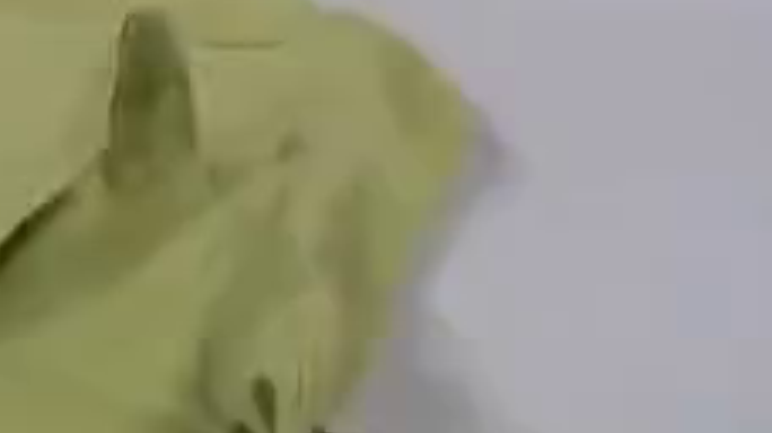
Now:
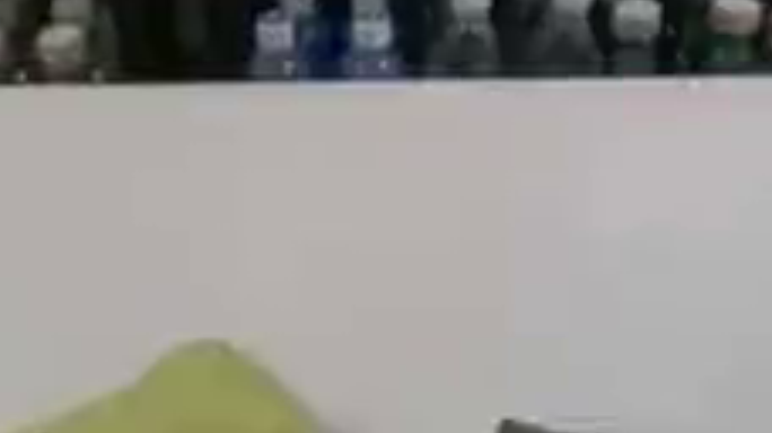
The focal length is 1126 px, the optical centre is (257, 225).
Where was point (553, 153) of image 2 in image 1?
out of view
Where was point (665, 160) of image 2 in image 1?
out of view
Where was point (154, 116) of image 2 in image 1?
out of view
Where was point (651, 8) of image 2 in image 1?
out of view
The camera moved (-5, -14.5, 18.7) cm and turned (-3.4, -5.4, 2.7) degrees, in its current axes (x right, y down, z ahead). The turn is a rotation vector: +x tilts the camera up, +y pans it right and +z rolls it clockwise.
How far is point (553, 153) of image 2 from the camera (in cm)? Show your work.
Same point in image 1: out of view, so can't triangulate
Depth ≈ 34.3 cm
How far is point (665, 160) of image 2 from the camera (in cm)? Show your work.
Same point in image 1: out of view, so can't triangulate
Depth ≈ 33.6 cm
